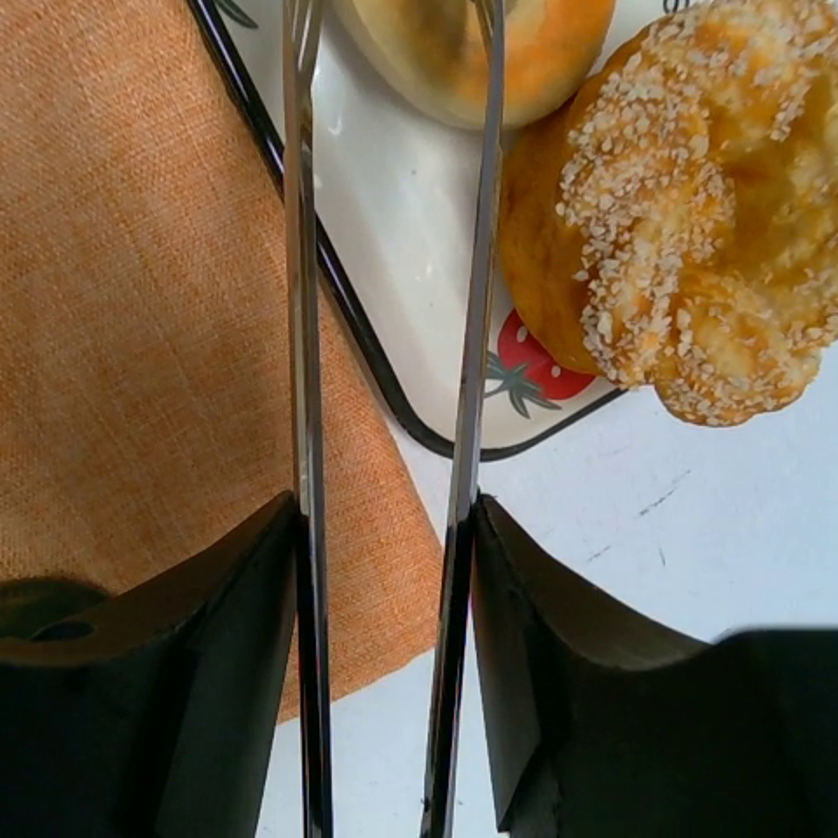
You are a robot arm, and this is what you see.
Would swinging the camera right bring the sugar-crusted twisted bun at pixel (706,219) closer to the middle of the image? Yes.
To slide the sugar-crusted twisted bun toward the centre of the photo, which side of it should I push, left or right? Right.
